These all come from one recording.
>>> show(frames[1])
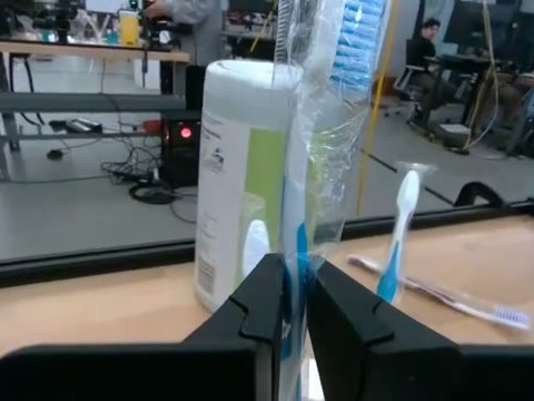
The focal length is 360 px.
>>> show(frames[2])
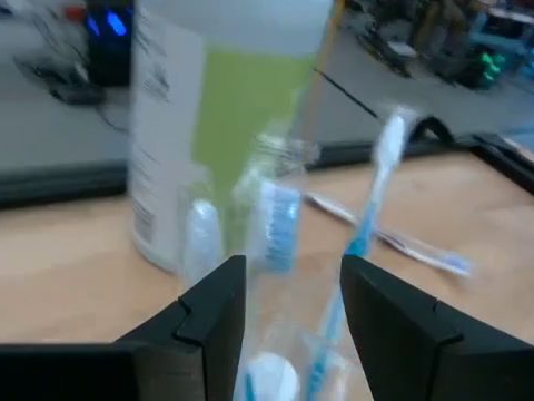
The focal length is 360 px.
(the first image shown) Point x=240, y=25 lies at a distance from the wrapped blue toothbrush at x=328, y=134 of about 9 ft.
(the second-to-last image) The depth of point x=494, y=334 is 1 ft.
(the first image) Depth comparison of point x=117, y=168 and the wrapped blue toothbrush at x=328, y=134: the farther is point x=117, y=168.
